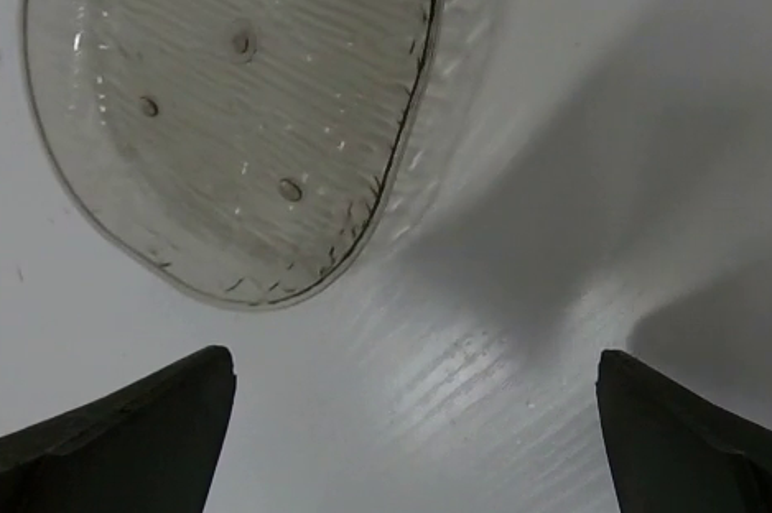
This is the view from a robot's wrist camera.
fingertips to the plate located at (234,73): 10.9 cm.
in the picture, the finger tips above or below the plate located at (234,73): Below.
